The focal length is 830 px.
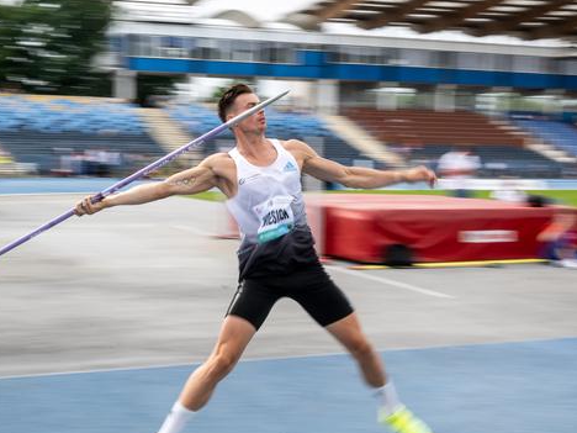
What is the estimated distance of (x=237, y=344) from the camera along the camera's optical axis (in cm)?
398

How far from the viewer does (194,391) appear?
3979 millimetres

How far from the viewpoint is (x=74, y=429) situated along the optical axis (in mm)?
4705

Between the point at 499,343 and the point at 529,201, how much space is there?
704cm

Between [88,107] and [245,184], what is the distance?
147ft

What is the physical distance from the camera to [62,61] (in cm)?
6243

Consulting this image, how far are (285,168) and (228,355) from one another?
0.97 meters

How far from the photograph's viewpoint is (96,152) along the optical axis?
38065mm

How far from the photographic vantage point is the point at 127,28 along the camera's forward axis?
52449 millimetres

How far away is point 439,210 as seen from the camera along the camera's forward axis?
41.4 feet

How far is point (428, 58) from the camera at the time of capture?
5917 cm

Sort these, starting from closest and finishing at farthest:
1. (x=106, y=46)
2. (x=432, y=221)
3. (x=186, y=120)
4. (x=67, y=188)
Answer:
1. (x=432, y=221)
2. (x=67, y=188)
3. (x=186, y=120)
4. (x=106, y=46)

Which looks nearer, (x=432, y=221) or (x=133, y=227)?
(x=432, y=221)

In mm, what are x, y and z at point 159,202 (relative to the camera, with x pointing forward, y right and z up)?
(25317, -3944, 417)

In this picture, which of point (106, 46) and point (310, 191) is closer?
point (310, 191)

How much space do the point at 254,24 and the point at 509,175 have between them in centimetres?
2076

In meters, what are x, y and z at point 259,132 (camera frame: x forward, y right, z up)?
(4.12, -0.14, 0.41)

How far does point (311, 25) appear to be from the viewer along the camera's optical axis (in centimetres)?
5495

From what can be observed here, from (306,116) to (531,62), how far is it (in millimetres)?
20055

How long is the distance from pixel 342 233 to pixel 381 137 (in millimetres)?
40419

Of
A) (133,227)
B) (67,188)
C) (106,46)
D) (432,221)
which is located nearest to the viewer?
(432,221)

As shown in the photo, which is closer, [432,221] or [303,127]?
[432,221]

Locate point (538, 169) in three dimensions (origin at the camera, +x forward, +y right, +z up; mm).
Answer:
(45954, 13506, 2532)
